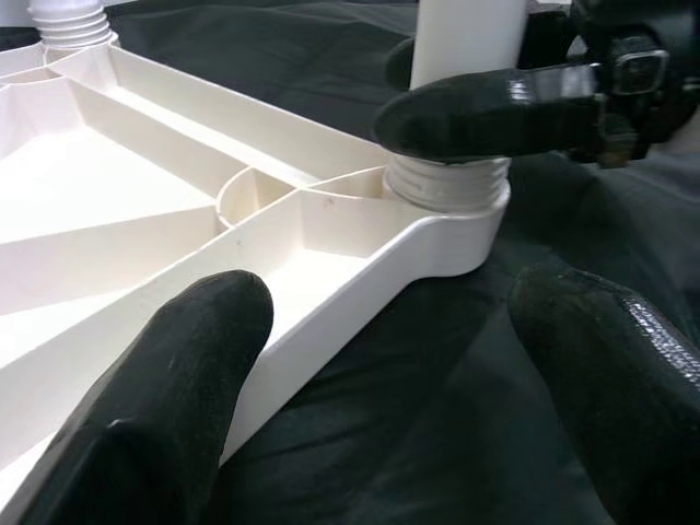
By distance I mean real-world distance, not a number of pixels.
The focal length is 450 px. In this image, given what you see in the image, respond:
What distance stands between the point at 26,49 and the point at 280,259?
0.805 ft

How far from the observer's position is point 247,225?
0.151 metres

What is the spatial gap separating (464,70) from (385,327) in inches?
3.46

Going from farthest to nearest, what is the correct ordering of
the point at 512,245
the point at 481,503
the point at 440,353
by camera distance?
the point at 512,245 → the point at 440,353 → the point at 481,503

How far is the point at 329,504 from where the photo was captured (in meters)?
0.110

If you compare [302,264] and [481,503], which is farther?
[302,264]

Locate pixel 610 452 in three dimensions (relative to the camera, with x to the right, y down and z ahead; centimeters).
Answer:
(3.9, 2.9, 6.7)

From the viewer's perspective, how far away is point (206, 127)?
25.9 centimetres

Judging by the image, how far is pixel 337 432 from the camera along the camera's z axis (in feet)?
0.407

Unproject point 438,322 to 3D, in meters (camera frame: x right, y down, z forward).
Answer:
(0.029, 0.021, 0.158)

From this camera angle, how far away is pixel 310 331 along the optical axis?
0.119 meters

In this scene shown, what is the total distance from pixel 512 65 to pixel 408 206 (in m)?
0.057

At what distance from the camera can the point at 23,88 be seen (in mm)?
242

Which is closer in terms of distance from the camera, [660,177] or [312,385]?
[312,385]

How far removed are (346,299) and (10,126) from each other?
22.9cm

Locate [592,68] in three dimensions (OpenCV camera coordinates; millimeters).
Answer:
(67, -55, 124)

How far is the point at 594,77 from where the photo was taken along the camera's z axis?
123 millimetres

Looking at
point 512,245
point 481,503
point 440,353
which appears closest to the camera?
point 481,503

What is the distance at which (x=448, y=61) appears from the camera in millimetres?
139

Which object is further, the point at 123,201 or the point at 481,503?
the point at 123,201

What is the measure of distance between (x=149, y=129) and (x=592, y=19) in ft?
0.656

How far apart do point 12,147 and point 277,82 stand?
0.166 metres

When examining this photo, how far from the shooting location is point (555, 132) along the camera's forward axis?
0.128 meters
